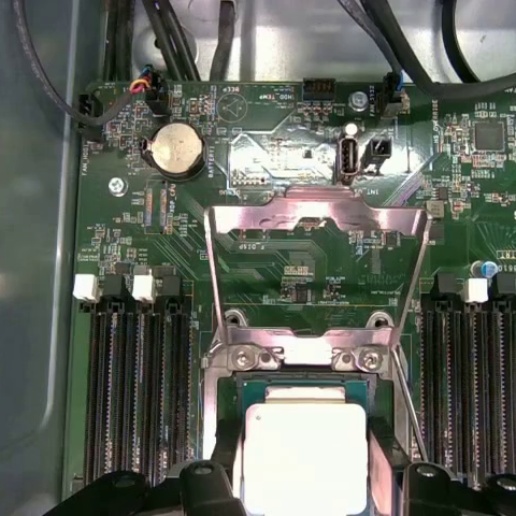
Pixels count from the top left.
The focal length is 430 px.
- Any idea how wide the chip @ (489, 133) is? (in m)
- 0.012 metres.
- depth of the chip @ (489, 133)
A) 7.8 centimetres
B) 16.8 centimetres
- B
